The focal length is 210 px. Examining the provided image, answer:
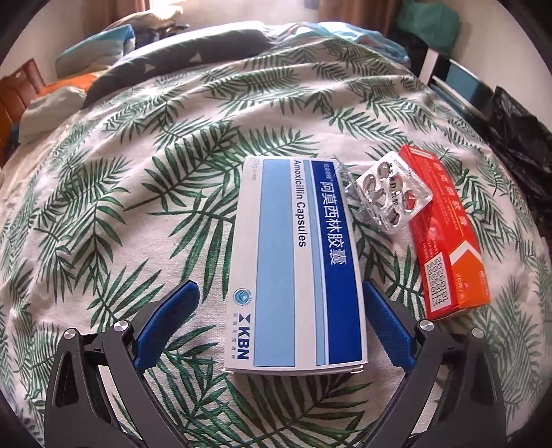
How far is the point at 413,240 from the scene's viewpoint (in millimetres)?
132

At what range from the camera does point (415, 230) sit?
0.127 metres

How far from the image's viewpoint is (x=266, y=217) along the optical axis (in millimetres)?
115

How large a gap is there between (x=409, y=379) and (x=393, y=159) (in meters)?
0.148

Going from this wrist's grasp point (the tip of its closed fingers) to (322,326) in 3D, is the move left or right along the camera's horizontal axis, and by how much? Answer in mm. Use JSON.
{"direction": "right", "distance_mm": 22}

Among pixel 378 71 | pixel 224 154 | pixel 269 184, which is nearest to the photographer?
pixel 269 184

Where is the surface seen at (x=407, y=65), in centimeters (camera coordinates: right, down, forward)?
(46.4, -55.4, 46.9)

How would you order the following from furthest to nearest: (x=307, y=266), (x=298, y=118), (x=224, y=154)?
(x=298, y=118)
(x=224, y=154)
(x=307, y=266)

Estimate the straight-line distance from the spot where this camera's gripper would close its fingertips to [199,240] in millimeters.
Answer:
55

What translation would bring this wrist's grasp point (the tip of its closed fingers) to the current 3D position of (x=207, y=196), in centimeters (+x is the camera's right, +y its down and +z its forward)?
(-5.1, -5.6, 2.5)

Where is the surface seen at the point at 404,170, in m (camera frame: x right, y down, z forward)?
(0.096, -0.040, 0.131)

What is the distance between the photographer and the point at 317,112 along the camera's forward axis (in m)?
0.225

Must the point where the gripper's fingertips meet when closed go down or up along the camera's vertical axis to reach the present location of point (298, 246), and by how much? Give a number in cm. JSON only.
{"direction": "up", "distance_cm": 2.4}

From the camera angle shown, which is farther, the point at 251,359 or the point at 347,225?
the point at 347,225

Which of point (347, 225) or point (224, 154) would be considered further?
point (224, 154)

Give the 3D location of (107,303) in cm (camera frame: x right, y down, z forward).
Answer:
(-11.7, 5.6, 10.8)

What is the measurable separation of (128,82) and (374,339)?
29.22 inches

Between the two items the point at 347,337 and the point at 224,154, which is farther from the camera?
the point at 224,154

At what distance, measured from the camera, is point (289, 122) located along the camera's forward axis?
0.683ft

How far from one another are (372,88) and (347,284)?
1.114 feet

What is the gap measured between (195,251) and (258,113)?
15.4 cm

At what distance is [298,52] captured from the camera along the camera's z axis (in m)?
0.320

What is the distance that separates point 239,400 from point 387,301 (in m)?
0.092

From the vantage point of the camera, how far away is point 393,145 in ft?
0.648

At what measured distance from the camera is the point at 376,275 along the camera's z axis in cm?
11.9

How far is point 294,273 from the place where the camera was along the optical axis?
0.323 ft
